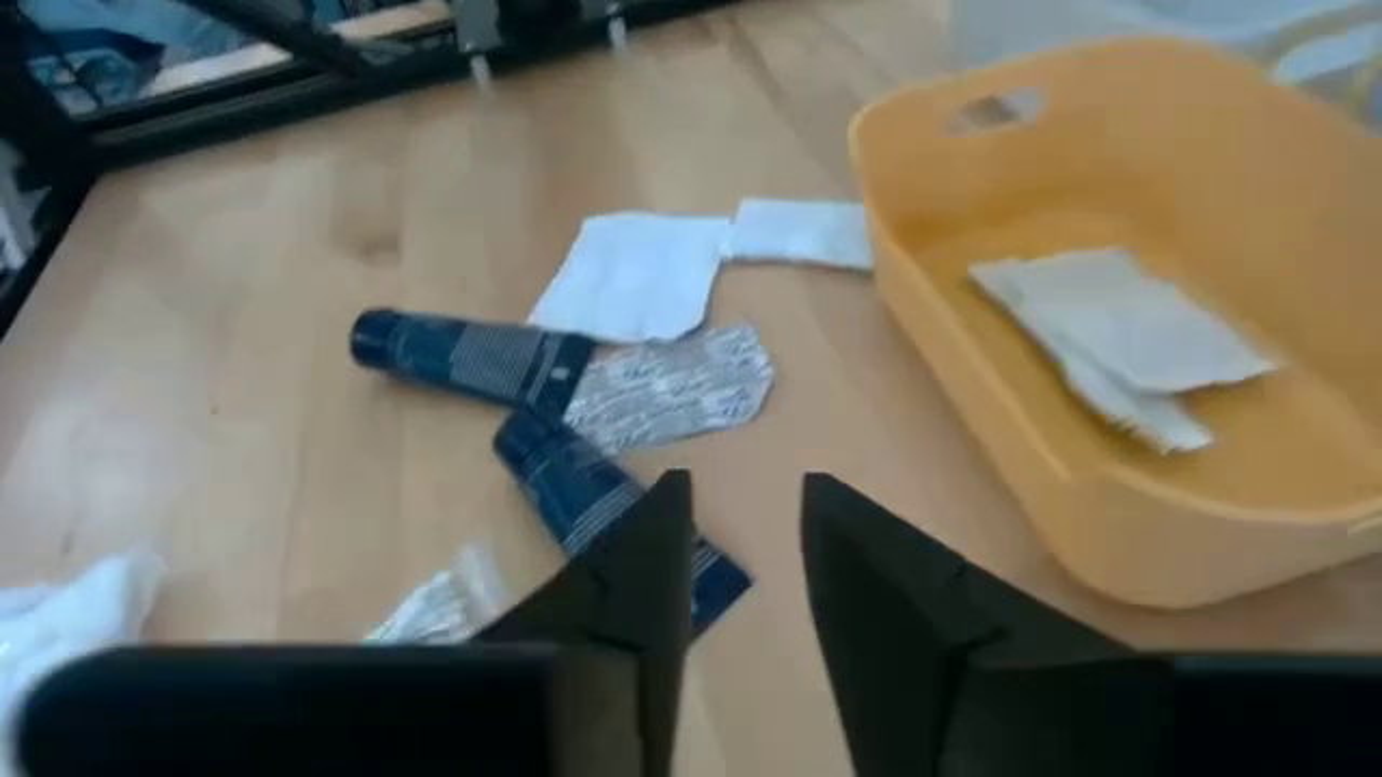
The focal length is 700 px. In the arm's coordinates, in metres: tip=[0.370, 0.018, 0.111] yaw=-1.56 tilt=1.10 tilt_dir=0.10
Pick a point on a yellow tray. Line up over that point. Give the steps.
Yellow tray: pixel (1173, 160)
Where the gripper would land: (801, 737)
Offset right in the picture ≈ 0.171 m
Offset up in the picture ≈ 0.196 m
Picture right, in the arm's axes = (cos(yaw), sin(yaw)) = (cos(-1.56), sin(-1.56)) = (0.011, -1.000)
Picture up, in the arm's axes = (-sin(yaw), cos(yaw)) = (1.000, 0.011)
Move = offset right × picture right + offset up × picture up = 0.171 × (0.011, -1.000) + 0.196 × (1.000, 0.011) = (0.198, -0.169) m
New position = tip + move = (0.370, 0.018) + (0.198, -0.169) = (0.568, -0.151) m
Length of the move = √(0.198² + (-0.169)²) = 0.260 m
Lined up already (within 0.02 m)? 0.260 ≥ 0.02, so no
